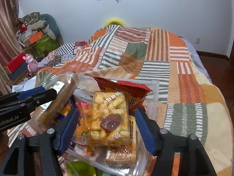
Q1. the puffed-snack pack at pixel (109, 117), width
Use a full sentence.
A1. The width of the puffed-snack pack at pixel (109, 117) is 4.4 cm.

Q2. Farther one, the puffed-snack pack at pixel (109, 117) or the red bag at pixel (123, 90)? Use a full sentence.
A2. Between the puffed-snack pack at pixel (109, 117) and the red bag at pixel (123, 90), the greater distance from the camera belongs to the red bag.

